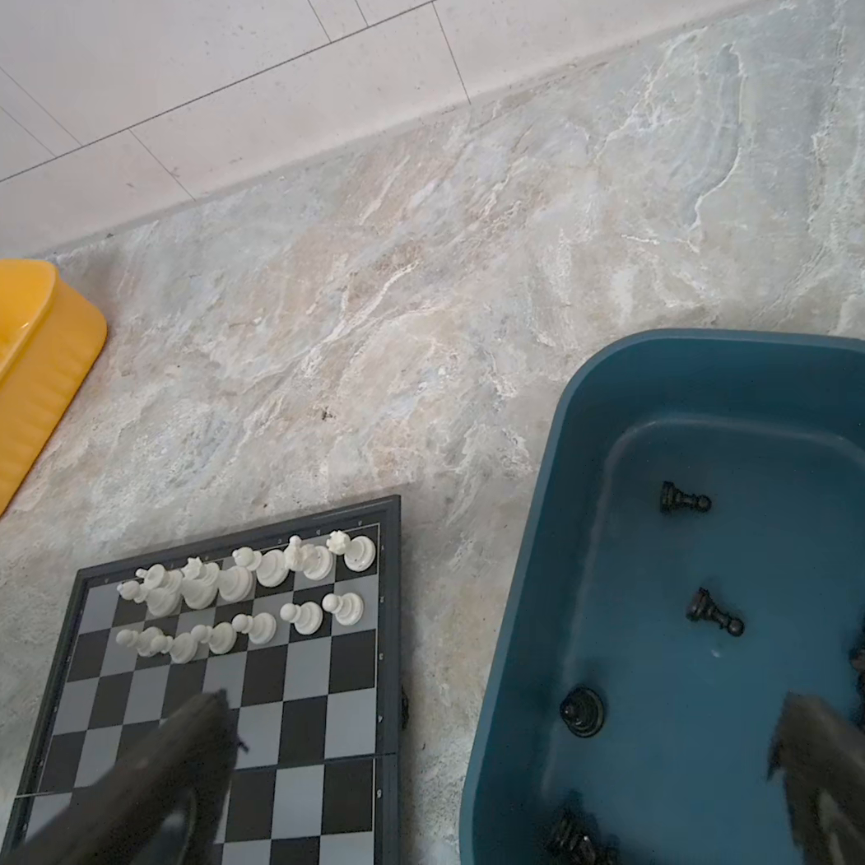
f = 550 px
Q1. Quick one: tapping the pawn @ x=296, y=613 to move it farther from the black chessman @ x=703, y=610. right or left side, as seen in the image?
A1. Right

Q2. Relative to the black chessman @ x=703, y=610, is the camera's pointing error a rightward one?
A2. No

